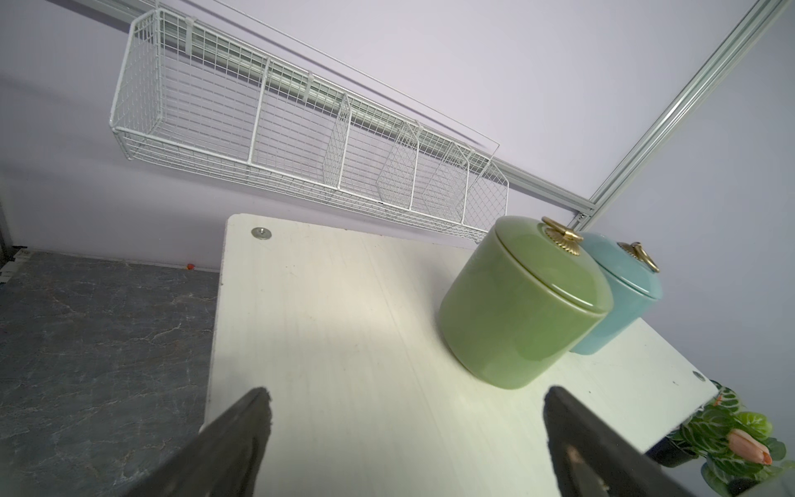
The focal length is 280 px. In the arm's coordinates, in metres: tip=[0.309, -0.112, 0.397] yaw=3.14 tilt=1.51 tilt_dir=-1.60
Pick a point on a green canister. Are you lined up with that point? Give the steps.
Green canister: pixel (520, 309)
Spot straight below the gripper: (359, 460)
Offset right in the image ≈ 0.062 m
Offset up in the image ≈ 0.055 m
Image right, in the arm's axes = (cos(yaw), sin(yaw)) = (cos(3.14), sin(3.14)) = (-1.000, 0.002)
Image up, in the arm's axes = (-sin(yaw), cos(yaw)) = (-0.002, -1.000)
Move = offset right × image right + offset up × image up = 0.062 × (-1.000, 0.002) + 0.055 × (-0.002, -1.000) = (-0.062, -0.055) m
Target = tip + move = (0.309, -0.112) + (-0.062, -0.055) = (0.247, -0.167) m
Distance to move = √((-0.062)² + (-0.055)²) = 0.083 m
Lined up (within 0.02 m)? 0.083 ≥ 0.02, so no
